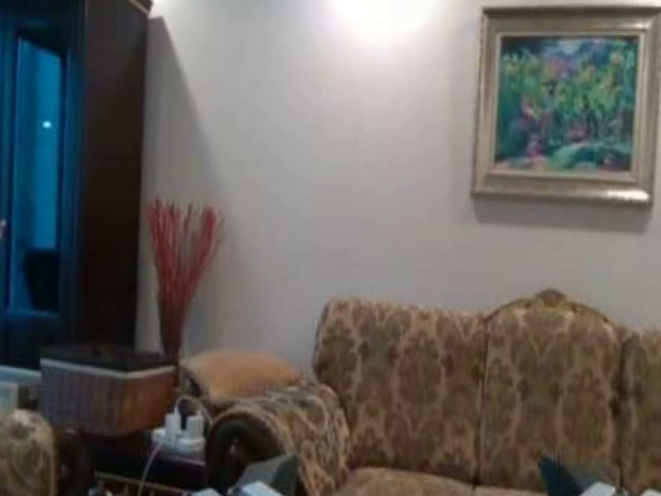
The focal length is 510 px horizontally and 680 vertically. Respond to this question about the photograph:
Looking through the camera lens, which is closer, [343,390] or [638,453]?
[638,453]

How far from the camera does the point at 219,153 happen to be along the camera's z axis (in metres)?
2.79

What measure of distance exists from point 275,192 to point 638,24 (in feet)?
5.90

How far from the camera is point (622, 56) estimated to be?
2138 mm

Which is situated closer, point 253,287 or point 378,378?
point 378,378

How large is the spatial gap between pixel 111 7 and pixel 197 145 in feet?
2.04

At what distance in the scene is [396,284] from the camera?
8.024 ft

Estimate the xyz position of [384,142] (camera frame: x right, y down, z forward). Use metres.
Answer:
(0.272, -0.387, 2.506)

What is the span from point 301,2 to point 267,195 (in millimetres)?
756

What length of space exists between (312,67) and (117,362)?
1390 mm

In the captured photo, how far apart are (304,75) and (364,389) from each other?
125.5cm

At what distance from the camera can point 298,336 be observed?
2594mm

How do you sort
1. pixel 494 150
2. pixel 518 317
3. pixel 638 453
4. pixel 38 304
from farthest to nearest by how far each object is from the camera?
pixel 38 304
pixel 494 150
pixel 518 317
pixel 638 453

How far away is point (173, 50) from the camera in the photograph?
2.92 meters

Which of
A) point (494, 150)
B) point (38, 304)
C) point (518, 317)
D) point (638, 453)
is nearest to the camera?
point (638, 453)

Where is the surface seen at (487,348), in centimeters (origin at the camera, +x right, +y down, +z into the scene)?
(65.7, 31.2, 203.6)

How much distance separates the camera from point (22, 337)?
2.65 metres

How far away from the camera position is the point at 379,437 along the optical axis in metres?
2.05

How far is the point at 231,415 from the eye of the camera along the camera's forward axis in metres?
1.69

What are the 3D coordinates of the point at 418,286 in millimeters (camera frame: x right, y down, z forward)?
(431, 137, 2411)

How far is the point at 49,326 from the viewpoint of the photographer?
260.2 centimetres

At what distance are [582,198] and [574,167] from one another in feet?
0.39

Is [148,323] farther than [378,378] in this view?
Yes
